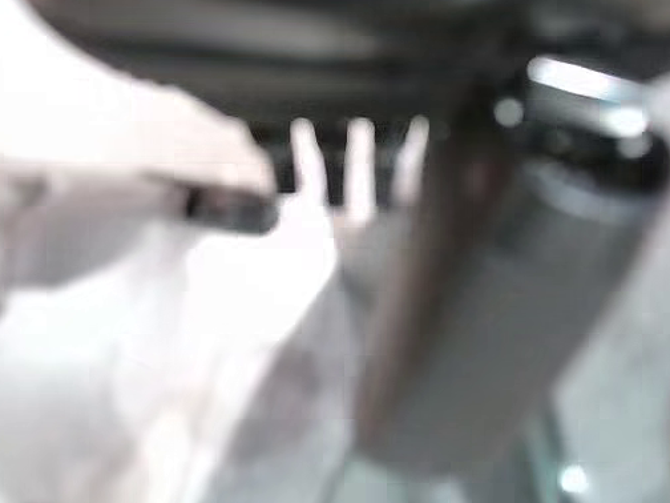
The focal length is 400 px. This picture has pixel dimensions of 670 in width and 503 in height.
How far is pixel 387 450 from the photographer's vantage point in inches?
3.57

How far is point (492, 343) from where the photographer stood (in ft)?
0.201

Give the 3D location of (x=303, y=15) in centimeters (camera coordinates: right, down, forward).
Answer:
(-0.4, -2.8, 4.7)

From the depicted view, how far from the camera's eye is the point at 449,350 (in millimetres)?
66

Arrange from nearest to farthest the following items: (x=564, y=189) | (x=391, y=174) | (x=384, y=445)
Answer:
(x=564, y=189), (x=384, y=445), (x=391, y=174)

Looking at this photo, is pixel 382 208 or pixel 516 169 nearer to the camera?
pixel 516 169

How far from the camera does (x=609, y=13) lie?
4.6 centimetres

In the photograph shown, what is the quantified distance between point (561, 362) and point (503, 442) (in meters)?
0.026

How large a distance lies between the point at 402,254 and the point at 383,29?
3.6cm

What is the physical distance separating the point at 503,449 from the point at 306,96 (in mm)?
75

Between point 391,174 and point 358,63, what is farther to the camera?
point 391,174

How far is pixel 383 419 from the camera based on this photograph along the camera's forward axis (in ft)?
0.290

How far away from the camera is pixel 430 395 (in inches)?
2.98

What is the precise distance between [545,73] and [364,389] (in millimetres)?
74

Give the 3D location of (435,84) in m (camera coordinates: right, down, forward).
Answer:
(0.014, -0.023, 0.055)

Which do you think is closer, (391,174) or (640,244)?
(640,244)

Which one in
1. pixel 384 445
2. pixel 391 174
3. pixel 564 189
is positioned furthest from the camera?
pixel 391 174

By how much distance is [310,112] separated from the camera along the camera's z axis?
6.7cm

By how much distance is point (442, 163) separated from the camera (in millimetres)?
61

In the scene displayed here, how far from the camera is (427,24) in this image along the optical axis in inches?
1.86

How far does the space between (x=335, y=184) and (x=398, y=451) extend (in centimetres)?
11.5

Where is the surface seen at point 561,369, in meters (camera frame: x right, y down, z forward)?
(0.036, 0.019, 0.062)

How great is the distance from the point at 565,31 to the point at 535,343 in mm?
43
